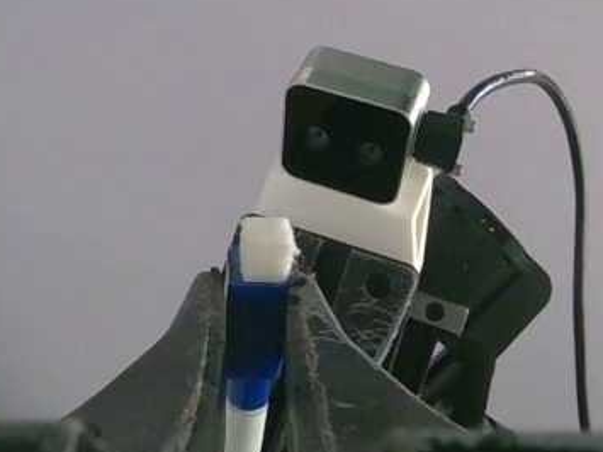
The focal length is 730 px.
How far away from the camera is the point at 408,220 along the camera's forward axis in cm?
23.3

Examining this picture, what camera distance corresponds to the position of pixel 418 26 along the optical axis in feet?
2.207

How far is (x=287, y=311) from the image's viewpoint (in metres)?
0.126

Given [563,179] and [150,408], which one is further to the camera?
[563,179]

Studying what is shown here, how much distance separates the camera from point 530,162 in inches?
25.76

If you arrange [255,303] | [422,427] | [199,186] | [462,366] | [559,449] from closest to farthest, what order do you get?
[559,449] → [422,427] → [255,303] → [462,366] → [199,186]

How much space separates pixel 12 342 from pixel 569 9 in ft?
2.006

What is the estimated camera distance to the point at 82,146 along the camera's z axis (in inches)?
28.13

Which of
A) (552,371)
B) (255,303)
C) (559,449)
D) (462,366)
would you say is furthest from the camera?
(552,371)

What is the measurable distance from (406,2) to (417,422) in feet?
2.107

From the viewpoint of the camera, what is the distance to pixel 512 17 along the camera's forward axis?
66.1 cm

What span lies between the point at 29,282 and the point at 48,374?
92mm

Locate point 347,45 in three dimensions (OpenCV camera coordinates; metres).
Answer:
(0.042, -0.169, 0.681)

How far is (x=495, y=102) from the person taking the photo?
661 mm

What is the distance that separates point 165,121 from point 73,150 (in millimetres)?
99

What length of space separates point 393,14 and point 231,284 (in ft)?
1.920

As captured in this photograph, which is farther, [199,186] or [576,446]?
[199,186]

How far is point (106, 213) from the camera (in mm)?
707

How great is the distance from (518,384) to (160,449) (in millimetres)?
621

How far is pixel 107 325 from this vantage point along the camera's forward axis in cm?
70.1

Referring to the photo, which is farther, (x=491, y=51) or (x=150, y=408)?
(x=491, y=51)

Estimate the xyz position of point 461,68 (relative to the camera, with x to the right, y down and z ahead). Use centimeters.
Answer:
(14.4, -14.3, 66.4)

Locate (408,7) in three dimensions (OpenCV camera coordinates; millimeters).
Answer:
(98, -202, 675)
